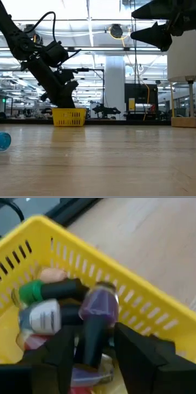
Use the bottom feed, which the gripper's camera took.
the purple bottle near 97,312 distance along gripper axis = 1.1 centimeters
fingertip-to-purple bottle near 97,312 lateral offset = 0.4 centimeters to the right
